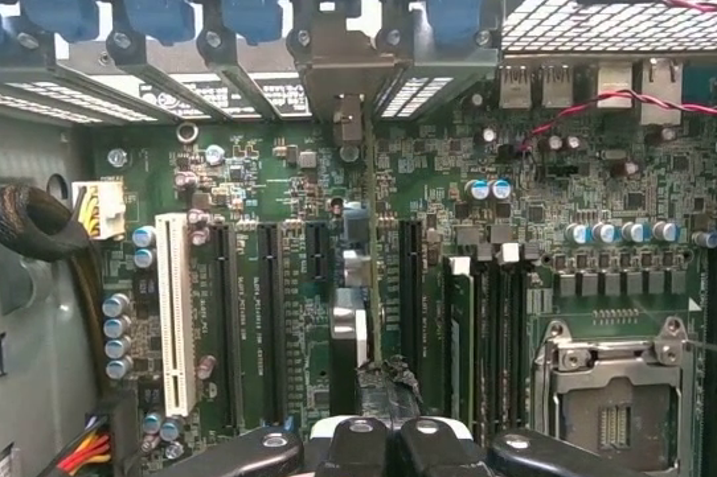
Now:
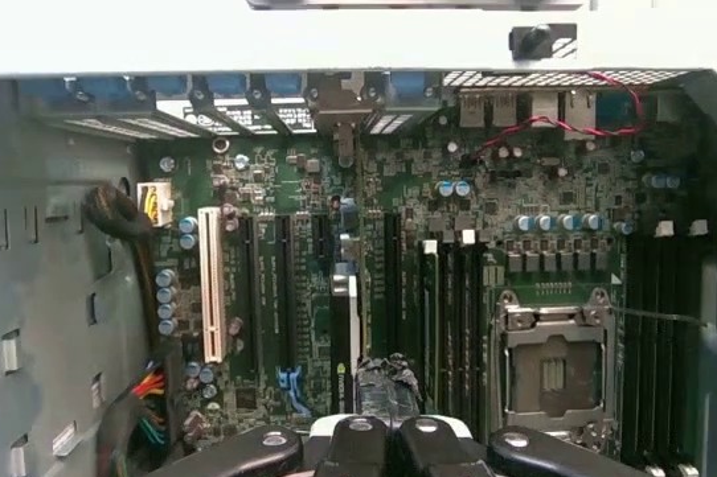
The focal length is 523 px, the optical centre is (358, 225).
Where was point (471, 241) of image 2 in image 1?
[514, 257]
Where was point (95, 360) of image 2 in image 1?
[2, 426]
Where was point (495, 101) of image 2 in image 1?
[545, 74]
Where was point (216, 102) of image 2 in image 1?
[150, 53]
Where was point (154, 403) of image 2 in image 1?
[97, 473]
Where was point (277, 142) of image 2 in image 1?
[261, 128]
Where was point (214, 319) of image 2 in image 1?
[178, 359]
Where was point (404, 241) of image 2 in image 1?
[425, 256]
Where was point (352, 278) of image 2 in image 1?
[360, 311]
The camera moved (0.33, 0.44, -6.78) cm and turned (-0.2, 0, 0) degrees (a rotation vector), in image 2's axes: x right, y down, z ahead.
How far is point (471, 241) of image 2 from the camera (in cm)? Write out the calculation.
In image 1: (514, 257)
Lens distortion: small
With the camera's turn undone = (514, 257) rotated by (0.2, 0, 0) degrees = (514, 255)
Disparity in x = 514 - 471 = 43 px
Pixels from centre = 514 - 358 = 156 px
Depth = (focal length * move right - pixels from centre * move ahead) / disparity = (523 * 0.33 - 156 * (-6.78)) / 43 = (172.59 - (-1057.68)) / 43 = 1230.27 / 43 = 28.6 cm
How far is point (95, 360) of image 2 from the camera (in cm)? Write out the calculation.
In image 1: (2, 426)
Lens distortion: small
With the camera's turn undone = (2, 426) rotated by (0.2, 0, 0) degrees = (2, 424)
Disparity in x = 2 - 95 = -93 px
Pixels from centre = 2 - 358 = -356 px
Depth = (focal length * move right - pixels from centre * move ahead) / disparity = (523 * 0.33 - (-356) * (-6.78)) / (-93) = (172.59 - 2413.68) / (-93) = -2241.09 / (-93) = 24.1 cm
